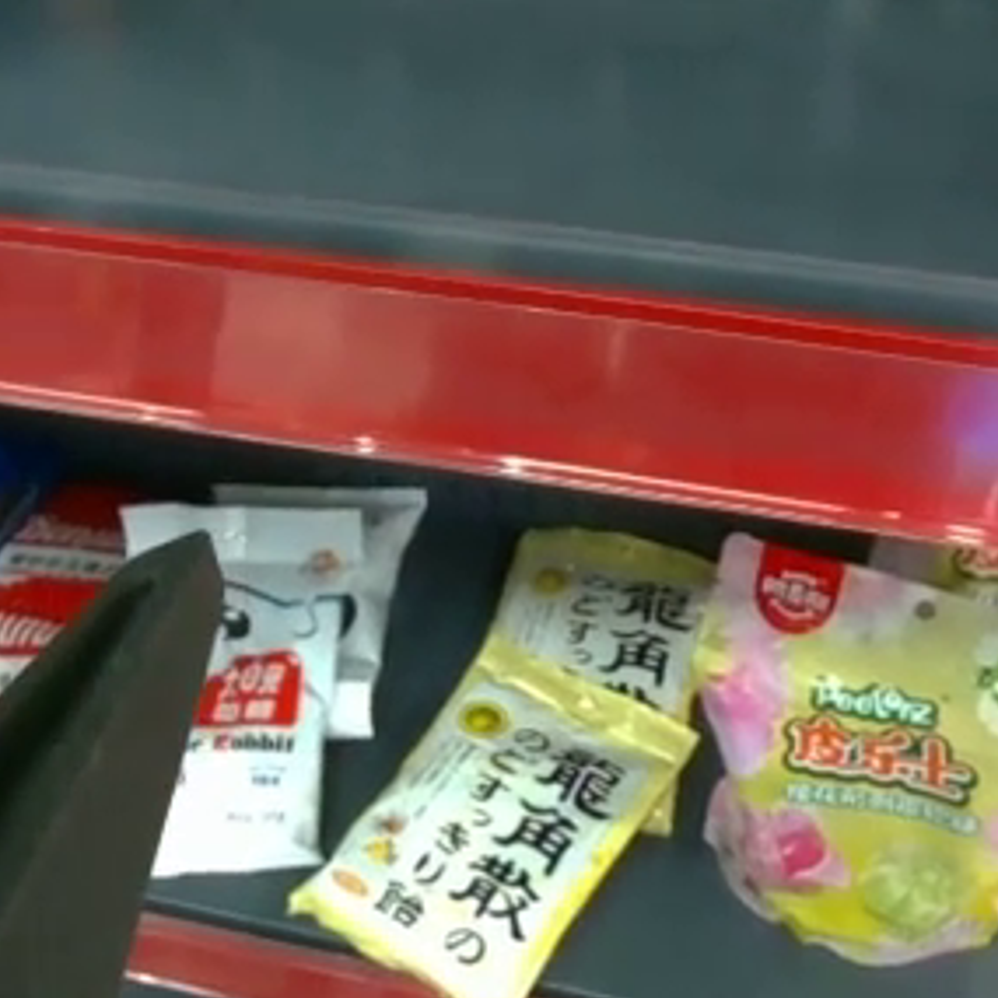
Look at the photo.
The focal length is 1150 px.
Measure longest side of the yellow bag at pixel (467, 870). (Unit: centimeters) 18.5 centimeters
